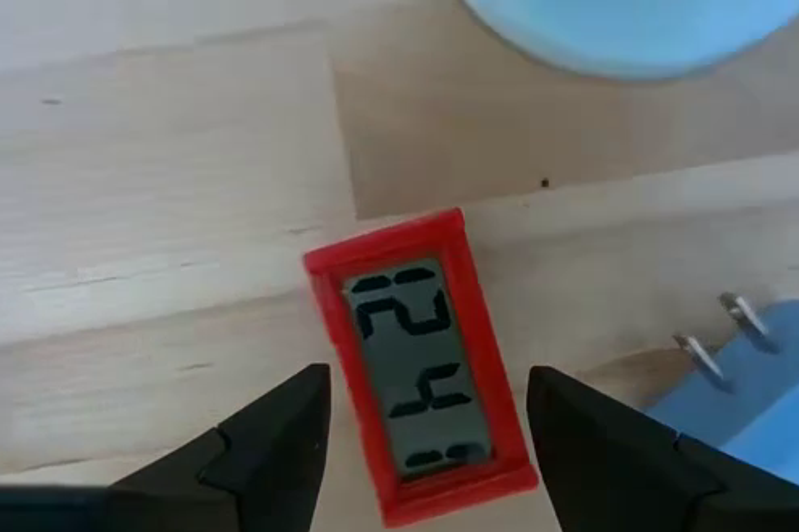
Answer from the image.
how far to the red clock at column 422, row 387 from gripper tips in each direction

left by 0.1cm, down by 0.3cm, forward by 0.4cm

